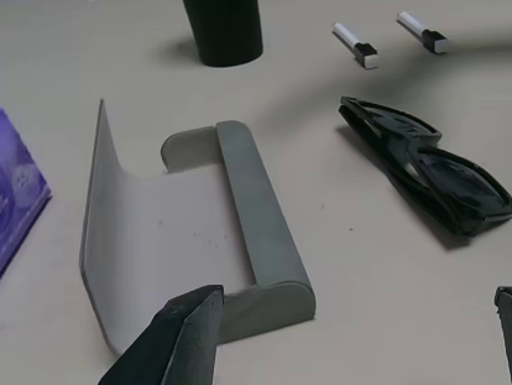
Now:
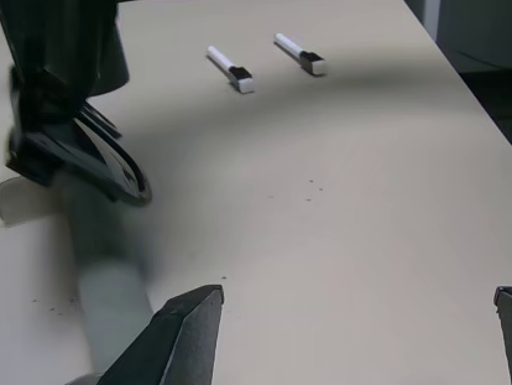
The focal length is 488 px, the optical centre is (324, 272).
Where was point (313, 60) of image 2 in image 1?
[436, 38]
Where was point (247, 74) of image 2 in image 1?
[373, 51]
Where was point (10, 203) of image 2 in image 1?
[175, 154]
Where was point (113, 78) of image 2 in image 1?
[251, 51]
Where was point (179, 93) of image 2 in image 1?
[309, 66]
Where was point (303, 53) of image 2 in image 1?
[426, 32]
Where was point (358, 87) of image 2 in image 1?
[479, 66]
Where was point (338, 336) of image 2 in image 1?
[451, 284]
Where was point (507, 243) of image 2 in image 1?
out of view
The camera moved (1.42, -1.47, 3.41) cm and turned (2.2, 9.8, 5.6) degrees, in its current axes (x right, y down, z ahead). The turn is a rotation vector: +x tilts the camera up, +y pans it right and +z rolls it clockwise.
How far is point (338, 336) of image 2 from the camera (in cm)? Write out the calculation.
In image 1: (451, 284)
Lens distortion: small
Corrected for the turn = (451, 284) rotated by (-2.2, -9.8, -5.6) degrees = (367, 294)
Shift in y = 294 - 336 = -42 px
Pixels from centre = 294 - 272 = 22 px
Depth = (focal length * move down - pixels from centre * move ahead) / shift = (488 * (-1.47) - 22 * 3.41) / (-42) = (-717.36 - 75.02) / (-42) = -792.38 / (-42) = 18.9 cm
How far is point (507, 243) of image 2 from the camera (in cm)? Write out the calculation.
In image 1: out of view, so can't triangulate
Depth by eye: about 22.4 cm
